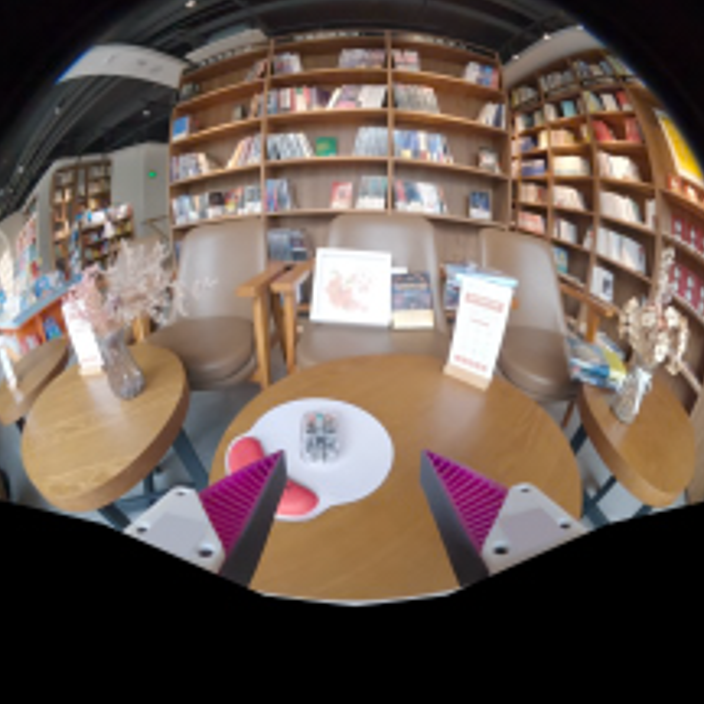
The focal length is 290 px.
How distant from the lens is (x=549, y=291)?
107.7cm

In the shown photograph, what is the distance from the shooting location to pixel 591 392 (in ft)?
1.724

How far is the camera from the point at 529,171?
244.1cm

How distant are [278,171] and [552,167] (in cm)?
277.8

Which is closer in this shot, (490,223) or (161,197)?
(490,223)

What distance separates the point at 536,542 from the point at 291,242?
7.004 ft

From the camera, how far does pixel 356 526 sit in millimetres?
312

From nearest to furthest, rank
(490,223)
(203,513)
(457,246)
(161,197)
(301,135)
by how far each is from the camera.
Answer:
(203,513), (301,135), (490,223), (457,246), (161,197)

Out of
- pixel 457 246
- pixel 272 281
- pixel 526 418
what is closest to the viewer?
pixel 526 418

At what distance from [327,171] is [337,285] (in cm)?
140.9

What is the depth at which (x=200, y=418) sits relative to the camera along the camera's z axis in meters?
1.203

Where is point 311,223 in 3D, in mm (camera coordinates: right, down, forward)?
(-325, -1018, 2086)

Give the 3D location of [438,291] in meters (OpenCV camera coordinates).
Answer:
(0.347, -0.243, 1.097)

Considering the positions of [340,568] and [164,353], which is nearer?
[340,568]

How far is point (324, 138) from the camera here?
5.610 feet

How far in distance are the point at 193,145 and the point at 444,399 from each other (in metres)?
2.629

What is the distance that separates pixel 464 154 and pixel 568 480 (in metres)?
2.327

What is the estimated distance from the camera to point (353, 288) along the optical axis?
1086 mm

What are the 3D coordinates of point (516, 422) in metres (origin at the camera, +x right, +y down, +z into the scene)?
(0.313, 0.135, 0.467)

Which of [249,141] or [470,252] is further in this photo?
[470,252]

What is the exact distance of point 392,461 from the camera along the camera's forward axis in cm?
40.8

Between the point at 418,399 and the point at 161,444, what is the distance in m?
0.502

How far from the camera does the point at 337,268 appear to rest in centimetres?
109.4
